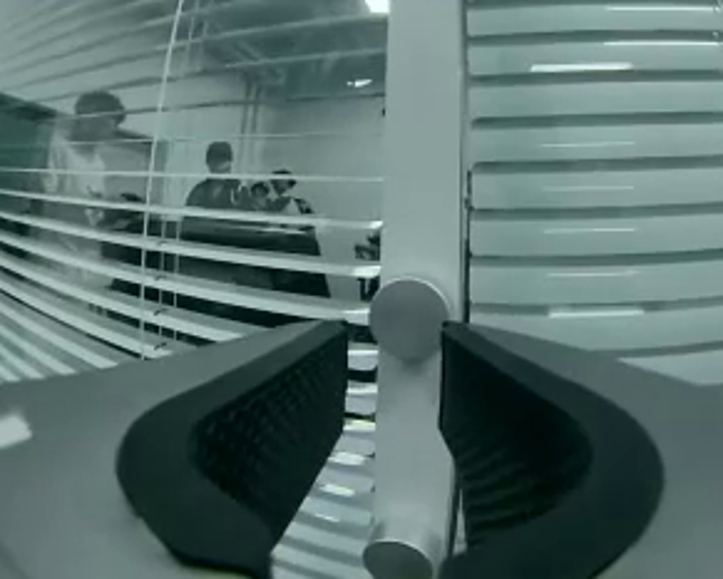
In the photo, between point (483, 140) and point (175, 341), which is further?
point (175, 341)

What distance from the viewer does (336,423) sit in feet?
0.39

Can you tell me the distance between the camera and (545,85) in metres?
0.14

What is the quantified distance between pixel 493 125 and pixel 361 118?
0.07 metres

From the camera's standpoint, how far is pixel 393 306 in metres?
0.12

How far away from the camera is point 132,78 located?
0.22m

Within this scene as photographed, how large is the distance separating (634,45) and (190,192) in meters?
0.26

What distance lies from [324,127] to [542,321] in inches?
5.60

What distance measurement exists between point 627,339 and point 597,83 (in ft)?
0.38

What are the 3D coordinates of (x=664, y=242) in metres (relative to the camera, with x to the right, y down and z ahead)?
(0.129, -0.011, 0.134)

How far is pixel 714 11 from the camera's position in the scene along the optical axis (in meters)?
0.10

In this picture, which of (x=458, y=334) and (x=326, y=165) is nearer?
(x=458, y=334)

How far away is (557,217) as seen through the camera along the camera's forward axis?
14.7cm

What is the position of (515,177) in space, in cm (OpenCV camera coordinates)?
(6.7, -4.6, 14.9)

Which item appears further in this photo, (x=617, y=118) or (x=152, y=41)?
(x=152, y=41)

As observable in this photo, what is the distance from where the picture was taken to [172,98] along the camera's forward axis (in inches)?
8.35

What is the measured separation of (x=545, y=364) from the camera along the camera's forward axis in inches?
3.24

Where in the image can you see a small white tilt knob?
[403, 324]
